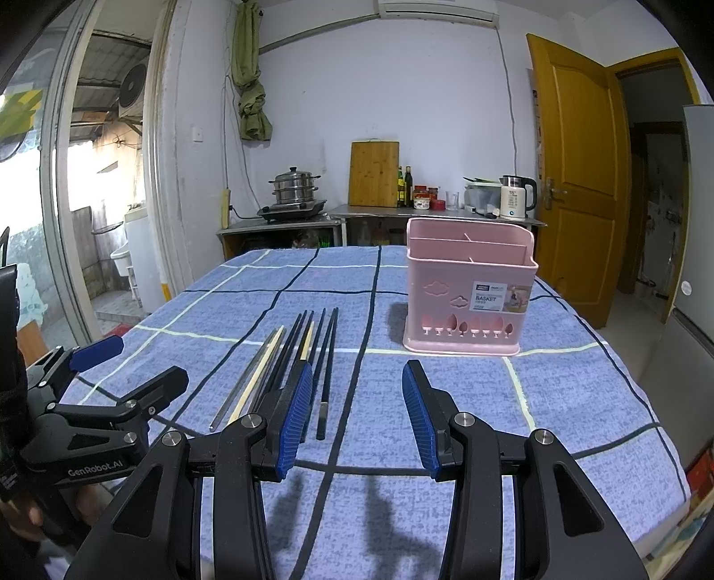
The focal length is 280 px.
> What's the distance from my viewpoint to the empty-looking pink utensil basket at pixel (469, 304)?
27.5 centimeters.
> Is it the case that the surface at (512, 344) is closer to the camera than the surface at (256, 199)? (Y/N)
Y.
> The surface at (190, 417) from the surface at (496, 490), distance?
26.6 centimeters.
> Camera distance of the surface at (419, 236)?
34.2 centimeters.
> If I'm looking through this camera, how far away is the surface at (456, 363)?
27.9 centimeters.
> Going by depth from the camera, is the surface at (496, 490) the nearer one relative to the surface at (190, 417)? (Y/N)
Y.
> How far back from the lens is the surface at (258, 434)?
7.0 centimeters.
